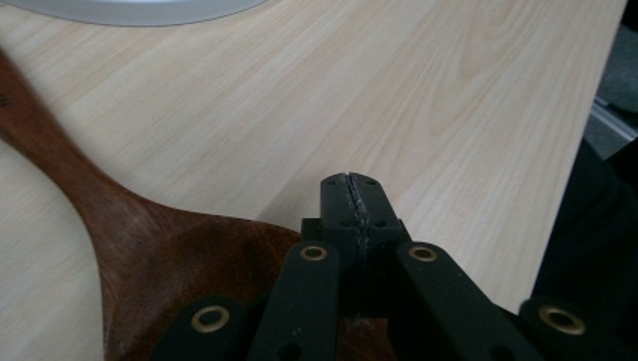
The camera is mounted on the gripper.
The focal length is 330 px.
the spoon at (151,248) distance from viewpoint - 87 millimetres
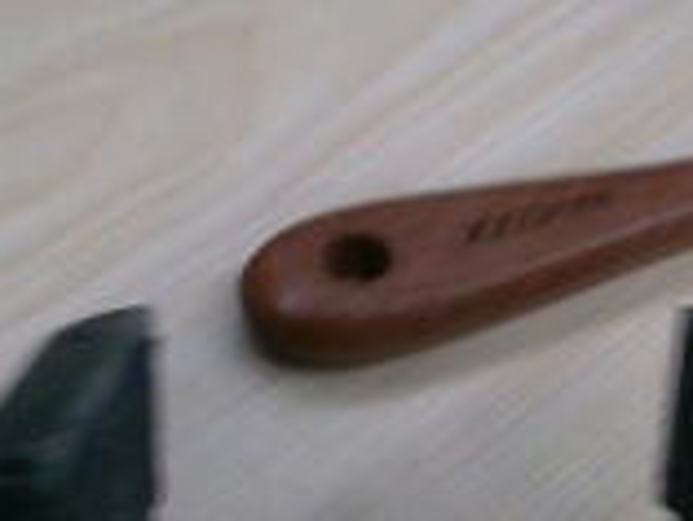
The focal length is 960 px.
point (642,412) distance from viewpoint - 142 millimetres
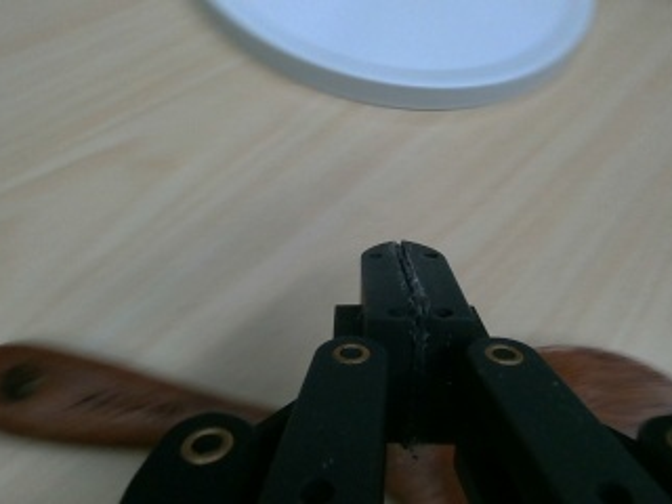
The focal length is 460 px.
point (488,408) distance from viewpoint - 63 millimetres
